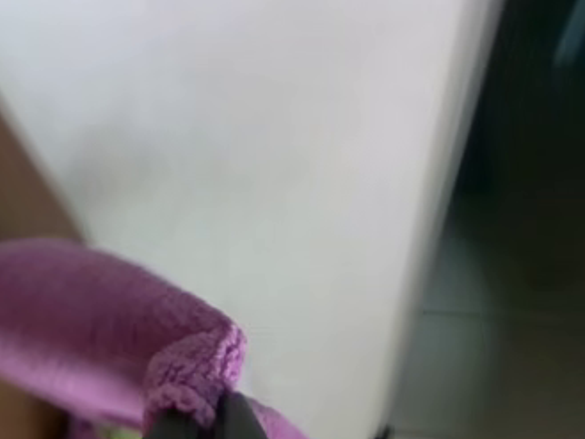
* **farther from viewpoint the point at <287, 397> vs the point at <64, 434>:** The point at <287, 397>
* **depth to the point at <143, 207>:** 62cm
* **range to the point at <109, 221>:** 64cm
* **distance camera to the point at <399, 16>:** 42cm
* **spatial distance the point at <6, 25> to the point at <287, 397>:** 94cm
